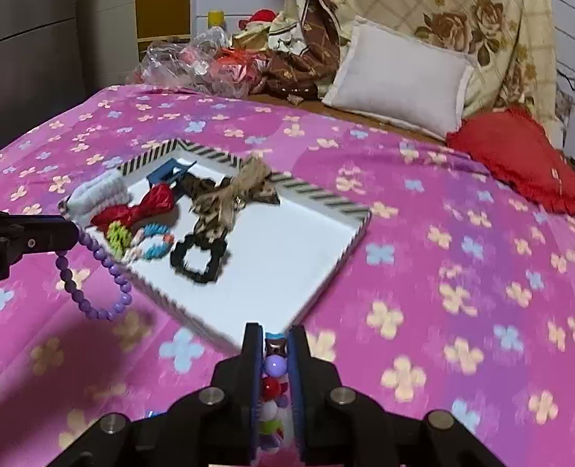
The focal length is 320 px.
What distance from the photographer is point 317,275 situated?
32.9cm

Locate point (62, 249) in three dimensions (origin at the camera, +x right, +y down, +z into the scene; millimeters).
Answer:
(-139, 8, 162)

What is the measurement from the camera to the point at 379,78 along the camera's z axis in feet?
2.755

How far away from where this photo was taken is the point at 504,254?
0.386 metres

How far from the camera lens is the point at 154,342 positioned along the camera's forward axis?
251 mm

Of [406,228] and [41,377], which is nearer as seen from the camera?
[41,377]

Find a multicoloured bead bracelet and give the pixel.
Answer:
(273,390)

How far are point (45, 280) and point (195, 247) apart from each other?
18.9 cm

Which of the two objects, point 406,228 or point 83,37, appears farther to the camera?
point 83,37

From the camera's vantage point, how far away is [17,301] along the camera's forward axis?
10.11 inches

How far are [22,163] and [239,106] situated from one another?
0.536 meters

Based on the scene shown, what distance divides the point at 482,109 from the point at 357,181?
687 millimetres

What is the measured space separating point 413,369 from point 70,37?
1703 millimetres

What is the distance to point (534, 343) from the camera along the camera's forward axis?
0.885 ft

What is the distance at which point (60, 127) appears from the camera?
63.5 centimetres

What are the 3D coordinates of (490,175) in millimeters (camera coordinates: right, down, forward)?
(443, -131, 585)

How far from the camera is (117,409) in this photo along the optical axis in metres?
0.198

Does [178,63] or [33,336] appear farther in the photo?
[178,63]
